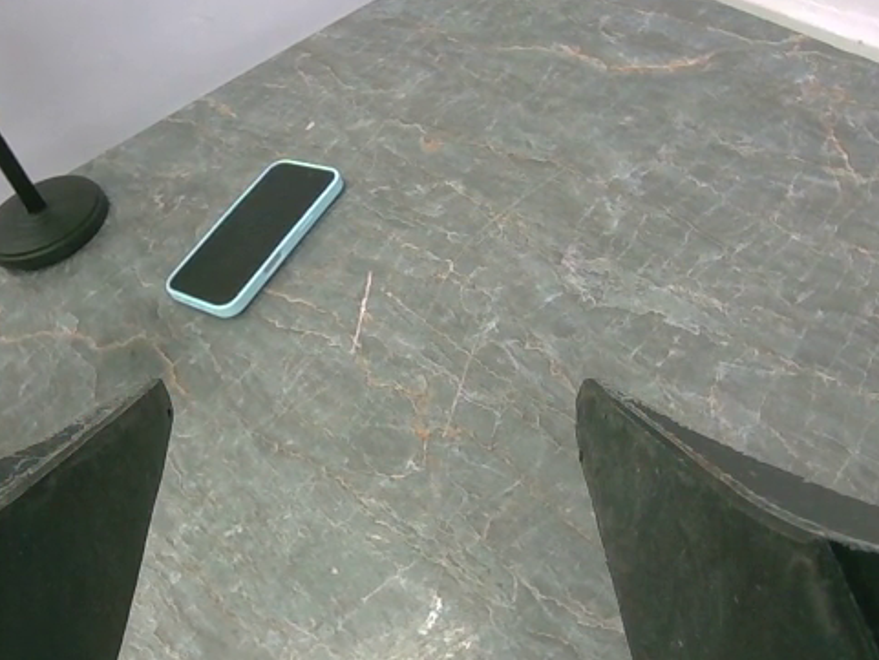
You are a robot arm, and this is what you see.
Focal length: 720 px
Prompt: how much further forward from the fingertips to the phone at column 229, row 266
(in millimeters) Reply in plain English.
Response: The gripper's remaining advance to be level with the phone at column 229, row 266 is 279 millimeters.

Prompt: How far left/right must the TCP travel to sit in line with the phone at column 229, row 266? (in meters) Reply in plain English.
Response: The left/right gap between the gripper fingers and the phone at column 229, row 266 measures 0.108 meters left.

